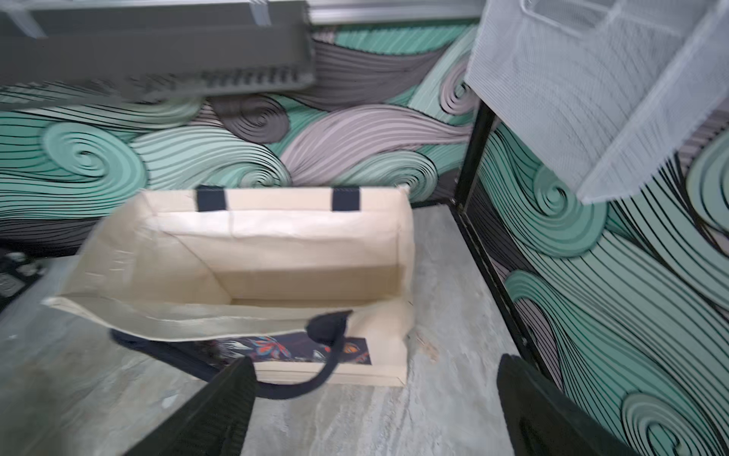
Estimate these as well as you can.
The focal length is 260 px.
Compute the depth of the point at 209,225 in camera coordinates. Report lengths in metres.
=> About 0.331 m.
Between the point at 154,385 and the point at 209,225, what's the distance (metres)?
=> roughly 0.268 m
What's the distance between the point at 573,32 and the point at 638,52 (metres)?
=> ~0.075 m
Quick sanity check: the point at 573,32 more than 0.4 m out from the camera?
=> Nope.
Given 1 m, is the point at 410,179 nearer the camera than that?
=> Yep.
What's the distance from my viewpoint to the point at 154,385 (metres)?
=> Its depth is about 0.392 m.
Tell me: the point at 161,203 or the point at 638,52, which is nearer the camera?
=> Closer: the point at 638,52
